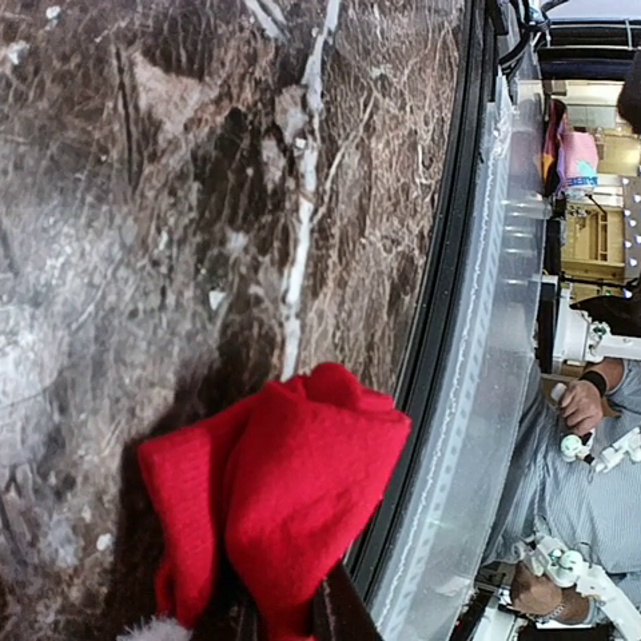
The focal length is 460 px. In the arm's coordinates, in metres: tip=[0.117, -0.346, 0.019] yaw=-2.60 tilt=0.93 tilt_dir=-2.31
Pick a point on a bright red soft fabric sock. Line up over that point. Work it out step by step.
Bright red soft fabric sock: at (271, 484)
Spot straight below the gripper: (243, 542)
Gap right in the image ≈ -0.010 m, ignoring height (the point only appears right of the landing spot because of the viewpoint)
Gap up in the image ≈ 0.027 m
Image right, in the arm's axes = (cos(yaw), sin(yaw)) = (cos(-2.60), sin(-2.60)) = (-0.857, -0.516)
Image up, in the arm's axes = (-sin(yaw), cos(yaw)) = (0.516, -0.857)
Move = gap right * image right + gap up * image up = -0.010 * (-0.857, -0.516) + 0.027 * (0.516, -0.857) = (0.023, -0.018) m
Goal = tip + move = (0.117, -0.346) + (0.023, -0.018) = (0.140, -0.364) m
Distance to move = sqrt(0.023^2 + (-0.018)^2) = 0.029 m
Lined up to begin with (within 0.02 m)? 0.029 >= 0.02, so no
